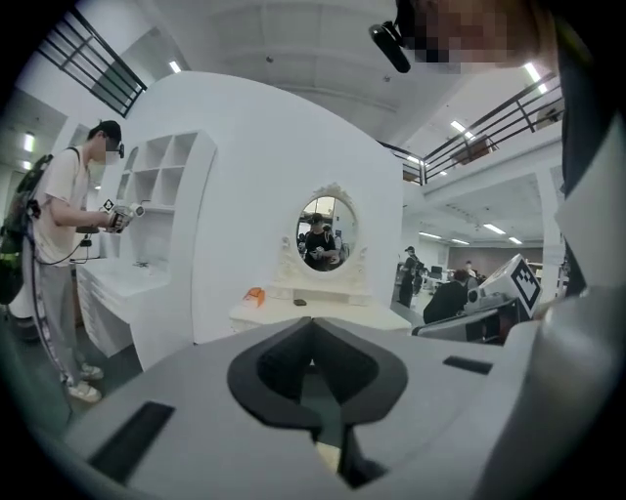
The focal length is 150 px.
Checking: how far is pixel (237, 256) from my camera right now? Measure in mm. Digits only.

1041

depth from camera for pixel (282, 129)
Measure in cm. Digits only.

108.3

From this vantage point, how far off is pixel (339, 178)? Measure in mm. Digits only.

1123

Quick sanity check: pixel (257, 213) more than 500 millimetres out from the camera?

yes

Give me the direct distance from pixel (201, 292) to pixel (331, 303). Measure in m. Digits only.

1.034

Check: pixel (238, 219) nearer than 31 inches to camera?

no

